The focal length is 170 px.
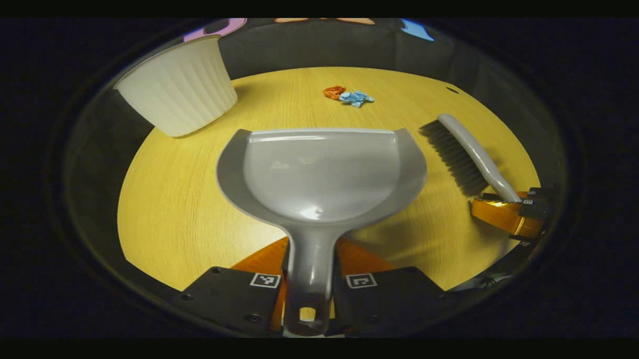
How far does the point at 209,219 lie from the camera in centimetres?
16.0

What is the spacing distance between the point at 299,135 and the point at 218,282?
0.199m

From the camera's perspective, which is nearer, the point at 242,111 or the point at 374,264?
the point at 374,264

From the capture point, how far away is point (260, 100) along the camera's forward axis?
1.001 feet

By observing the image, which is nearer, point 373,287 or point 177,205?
point 373,287

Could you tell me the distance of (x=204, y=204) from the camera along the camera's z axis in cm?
17.2

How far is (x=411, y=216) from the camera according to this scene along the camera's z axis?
0.160 meters

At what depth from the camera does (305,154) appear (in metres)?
0.202

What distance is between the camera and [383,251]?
0.460ft

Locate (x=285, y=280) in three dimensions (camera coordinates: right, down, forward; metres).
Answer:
(-0.023, 0.080, 0.095)

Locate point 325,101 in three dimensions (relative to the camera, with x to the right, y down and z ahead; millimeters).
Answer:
(13, -174, 294)

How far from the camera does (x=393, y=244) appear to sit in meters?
0.143

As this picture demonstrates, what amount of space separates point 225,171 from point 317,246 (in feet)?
0.431

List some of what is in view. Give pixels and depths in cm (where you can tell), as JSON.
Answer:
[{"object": "grey broom", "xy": [466, 154]}, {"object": "round yellow desktop", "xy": [178, 209], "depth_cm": 16.5}, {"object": "orange scrap", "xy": [335, 92], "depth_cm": 30.1}, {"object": "white ribbed garbage bin", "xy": [181, 89]}, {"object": "blue scrap", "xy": [356, 99], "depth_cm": 27.7}, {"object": "grey dustpan", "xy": [321, 173], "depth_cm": 18.9}]

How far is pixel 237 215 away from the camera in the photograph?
0.165 m

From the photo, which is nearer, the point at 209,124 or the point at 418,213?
the point at 418,213

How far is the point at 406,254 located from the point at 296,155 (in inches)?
7.03

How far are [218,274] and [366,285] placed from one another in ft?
0.263
